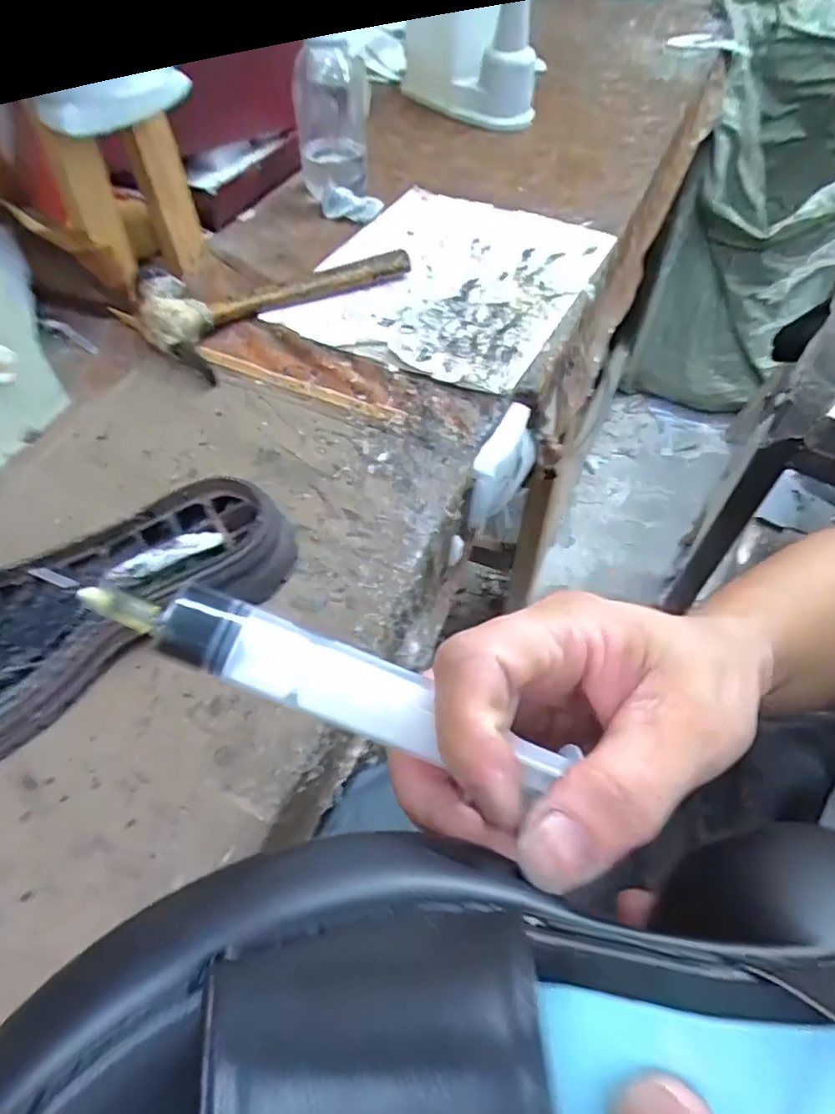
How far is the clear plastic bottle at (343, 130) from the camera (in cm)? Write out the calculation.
Edges: (325, 36), (344, 220)
Actual size ≈ 20.6 cm
Apparent size = sqrt((344 - 325)^2 + (220 - 36)^2) = 185 px
Focal length ≈ 610 px
Distance = focal length * actual size / apparent size = 610 * 20.6 / 185 = 67.9 cm
